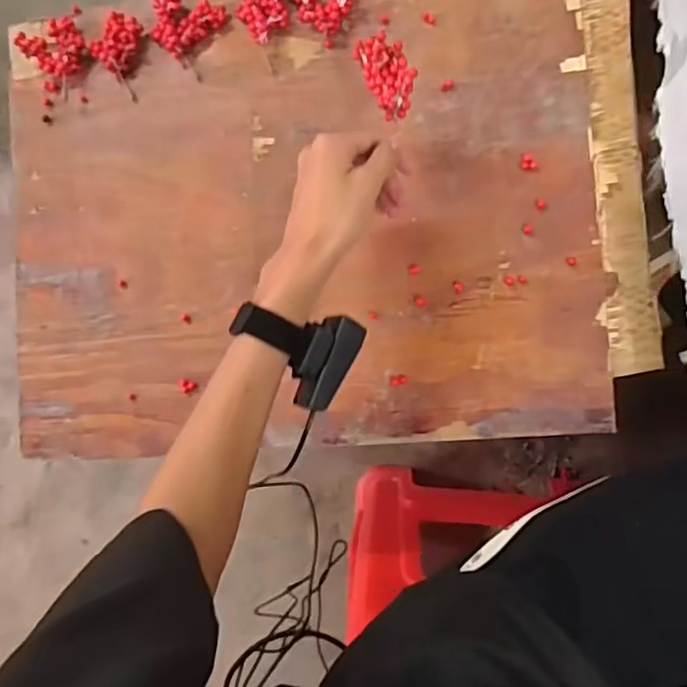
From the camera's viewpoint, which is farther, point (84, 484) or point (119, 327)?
point (84, 484)

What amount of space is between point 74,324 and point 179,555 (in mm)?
326

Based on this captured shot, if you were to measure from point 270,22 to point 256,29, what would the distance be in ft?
0.048

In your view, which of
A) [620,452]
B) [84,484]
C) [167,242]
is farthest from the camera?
[84,484]

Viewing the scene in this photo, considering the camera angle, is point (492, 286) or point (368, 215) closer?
point (368, 215)

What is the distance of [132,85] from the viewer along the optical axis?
0.584 metres

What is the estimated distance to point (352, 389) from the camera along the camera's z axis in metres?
0.543

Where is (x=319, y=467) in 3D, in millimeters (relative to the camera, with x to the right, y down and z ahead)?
(-40, 212, 1018)

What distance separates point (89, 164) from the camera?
1.958 ft

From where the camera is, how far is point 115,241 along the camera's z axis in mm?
586

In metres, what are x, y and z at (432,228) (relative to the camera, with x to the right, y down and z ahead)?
(0.080, -0.103, 0.530)

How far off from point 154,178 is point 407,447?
62.5 centimetres

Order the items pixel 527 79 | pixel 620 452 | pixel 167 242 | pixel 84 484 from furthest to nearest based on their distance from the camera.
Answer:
pixel 84 484 → pixel 620 452 → pixel 167 242 → pixel 527 79

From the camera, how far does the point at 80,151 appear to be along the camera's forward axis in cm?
59.7

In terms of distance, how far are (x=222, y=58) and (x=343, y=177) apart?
25.0 centimetres

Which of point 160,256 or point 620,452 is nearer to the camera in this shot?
point 160,256

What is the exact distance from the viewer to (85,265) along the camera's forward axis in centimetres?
58.8

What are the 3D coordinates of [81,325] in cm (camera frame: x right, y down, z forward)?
(-25.7, -1.8, 58.4)

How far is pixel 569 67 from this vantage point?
20.32 inches

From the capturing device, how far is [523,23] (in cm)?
52.4

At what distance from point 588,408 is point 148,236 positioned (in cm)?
43.7

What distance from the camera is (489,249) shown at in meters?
0.526

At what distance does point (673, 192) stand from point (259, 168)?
0.361 m
